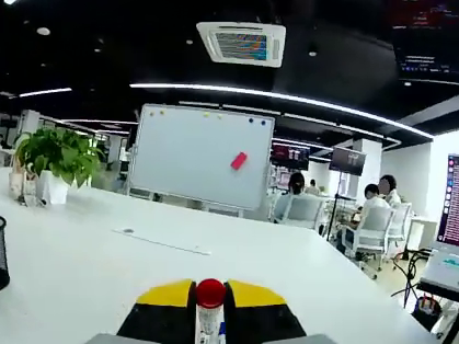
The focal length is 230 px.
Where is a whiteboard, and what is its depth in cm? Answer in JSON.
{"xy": [185, 150], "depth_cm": 148.9}
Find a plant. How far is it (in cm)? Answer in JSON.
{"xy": [64, 151], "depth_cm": 70.5}
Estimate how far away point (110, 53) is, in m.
3.140
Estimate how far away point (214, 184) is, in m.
1.450
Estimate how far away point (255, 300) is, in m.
0.085
